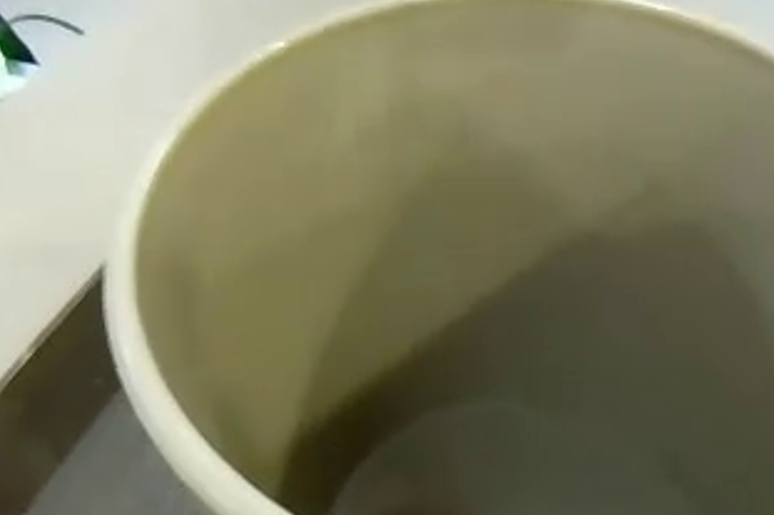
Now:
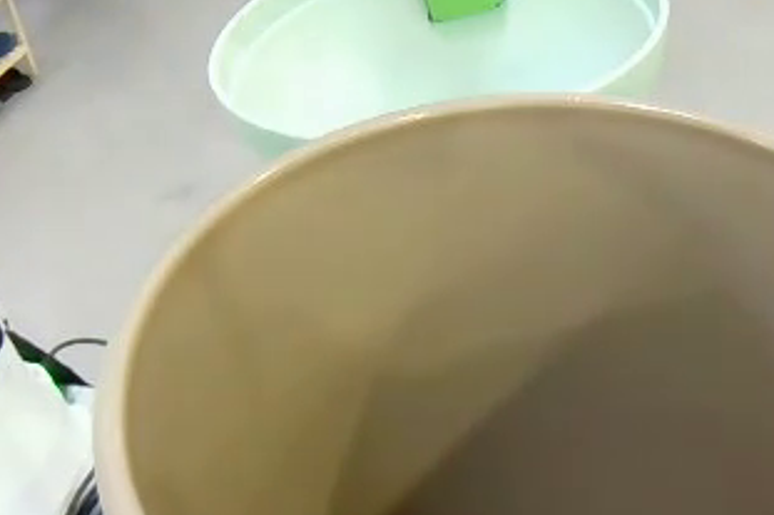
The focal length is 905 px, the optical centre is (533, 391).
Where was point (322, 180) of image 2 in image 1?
moved
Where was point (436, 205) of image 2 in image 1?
moved
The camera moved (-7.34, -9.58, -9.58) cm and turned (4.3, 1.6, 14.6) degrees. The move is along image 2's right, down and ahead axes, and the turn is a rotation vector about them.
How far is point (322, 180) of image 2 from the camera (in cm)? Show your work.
Match in image 1: it moved, so can't triangulate
Depth by eye ≈ 9.8 cm
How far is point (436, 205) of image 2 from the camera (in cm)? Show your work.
Match in image 1: it moved, so can't triangulate
Depth by eye ≈ 10.7 cm
